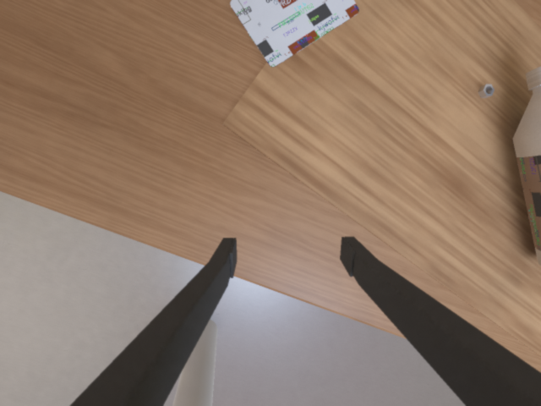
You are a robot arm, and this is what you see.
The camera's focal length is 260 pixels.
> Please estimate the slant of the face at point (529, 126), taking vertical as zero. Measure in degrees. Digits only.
11
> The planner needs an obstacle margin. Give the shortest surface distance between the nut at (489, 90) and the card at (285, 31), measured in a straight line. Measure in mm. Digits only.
122
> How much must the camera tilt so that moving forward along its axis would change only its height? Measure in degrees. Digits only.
10
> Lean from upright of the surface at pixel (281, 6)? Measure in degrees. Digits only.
90
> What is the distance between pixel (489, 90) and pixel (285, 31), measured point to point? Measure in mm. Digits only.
180
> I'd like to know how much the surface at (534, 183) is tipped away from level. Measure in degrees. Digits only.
76
